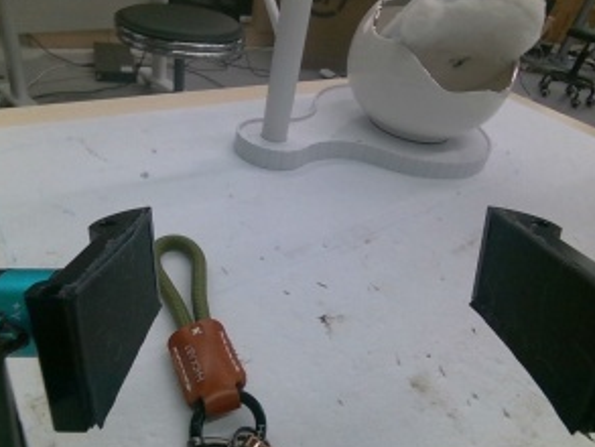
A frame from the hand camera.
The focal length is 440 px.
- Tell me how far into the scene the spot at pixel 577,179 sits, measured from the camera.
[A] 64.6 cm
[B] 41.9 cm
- [B] 41.9 cm
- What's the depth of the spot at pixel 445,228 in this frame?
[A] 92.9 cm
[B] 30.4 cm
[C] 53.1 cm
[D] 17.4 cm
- [B] 30.4 cm
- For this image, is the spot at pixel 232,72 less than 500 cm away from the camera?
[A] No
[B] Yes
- [B] Yes
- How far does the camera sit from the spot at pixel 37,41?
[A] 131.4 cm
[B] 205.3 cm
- [B] 205.3 cm
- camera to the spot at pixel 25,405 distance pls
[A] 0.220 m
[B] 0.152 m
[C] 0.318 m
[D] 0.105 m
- [B] 0.152 m
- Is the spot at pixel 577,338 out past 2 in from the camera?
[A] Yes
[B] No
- [A] Yes
